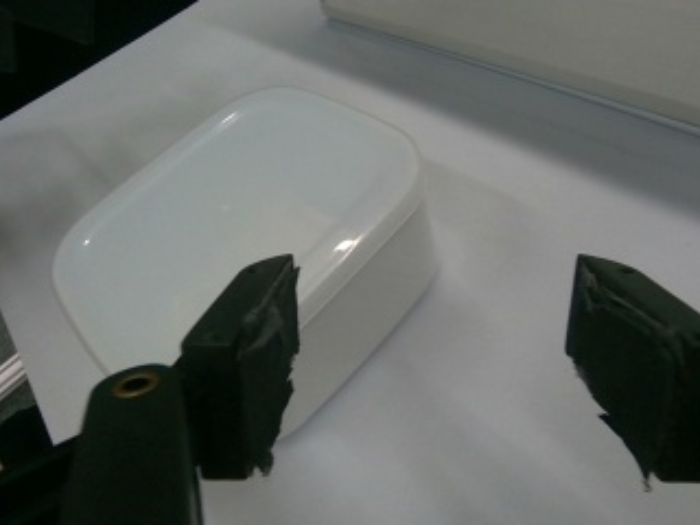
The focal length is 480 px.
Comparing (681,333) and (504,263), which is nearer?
(681,333)

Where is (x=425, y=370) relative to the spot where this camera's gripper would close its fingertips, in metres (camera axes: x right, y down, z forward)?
(0.011, 0.036, 0.075)

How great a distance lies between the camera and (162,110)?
1.195ft

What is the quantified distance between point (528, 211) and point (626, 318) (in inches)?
5.75

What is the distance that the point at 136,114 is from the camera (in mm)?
371

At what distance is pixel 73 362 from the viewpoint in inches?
9.65

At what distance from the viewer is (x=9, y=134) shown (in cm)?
41.5

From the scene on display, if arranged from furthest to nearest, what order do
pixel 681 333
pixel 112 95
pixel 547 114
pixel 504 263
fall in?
pixel 112 95 → pixel 547 114 → pixel 504 263 → pixel 681 333

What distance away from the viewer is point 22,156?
0.385m

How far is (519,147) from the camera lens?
0.237m

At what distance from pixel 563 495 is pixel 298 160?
0.475 feet

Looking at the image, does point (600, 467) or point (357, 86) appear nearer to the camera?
point (600, 467)

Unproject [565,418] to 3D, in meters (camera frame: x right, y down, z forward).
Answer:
(0.075, 0.055, 0.159)

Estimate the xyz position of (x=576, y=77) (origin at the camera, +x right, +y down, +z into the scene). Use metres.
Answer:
(0.117, -0.096, 0.235)

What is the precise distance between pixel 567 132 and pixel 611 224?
0.205 ft

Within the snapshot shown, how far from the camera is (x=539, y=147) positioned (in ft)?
0.765

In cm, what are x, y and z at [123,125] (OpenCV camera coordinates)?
(-16.7, -10.2, 36.8)

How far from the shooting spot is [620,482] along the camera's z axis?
143 mm

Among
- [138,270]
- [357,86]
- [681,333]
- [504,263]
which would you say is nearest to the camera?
[681,333]

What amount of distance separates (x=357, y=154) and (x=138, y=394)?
4.68 inches

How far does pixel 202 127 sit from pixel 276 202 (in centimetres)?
6.9

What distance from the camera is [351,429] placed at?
0.597ft

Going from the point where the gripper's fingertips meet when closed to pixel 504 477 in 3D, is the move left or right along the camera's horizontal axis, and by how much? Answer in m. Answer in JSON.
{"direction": "right", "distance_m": 0.033}

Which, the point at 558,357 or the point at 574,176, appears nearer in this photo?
the point at 558,357

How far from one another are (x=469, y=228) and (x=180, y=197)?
12.4 centimetres

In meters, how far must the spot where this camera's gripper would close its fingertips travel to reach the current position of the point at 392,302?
0.092

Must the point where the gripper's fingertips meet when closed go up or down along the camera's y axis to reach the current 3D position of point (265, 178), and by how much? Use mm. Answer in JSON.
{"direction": "up", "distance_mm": 37}
